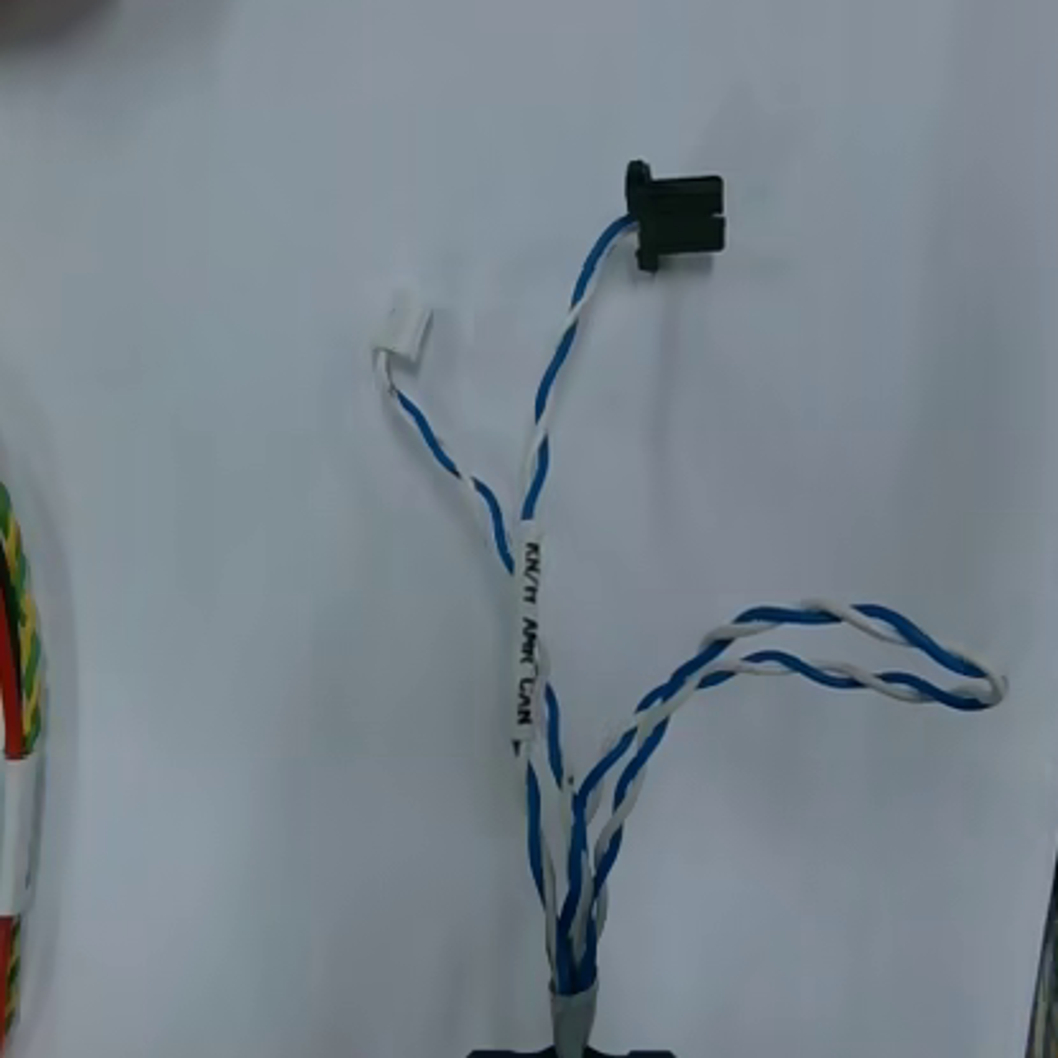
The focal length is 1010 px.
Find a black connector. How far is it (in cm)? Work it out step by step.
Pixel: (674, 210)
Edges: (629, 217), (723, 211)
Size in pixels = √((723 − 629)² + (217 − 211)²) = 94 px
Real size ≈ 1.1 cm
Distance from the camera = focal length × real size / size in pixels = 1010 × 1.1 / 94 = 11.8 cm
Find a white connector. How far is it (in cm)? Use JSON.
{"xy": [404, 325], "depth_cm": 12.4}
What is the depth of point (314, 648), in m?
0.132
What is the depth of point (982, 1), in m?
0.111
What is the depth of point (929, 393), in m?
0.119
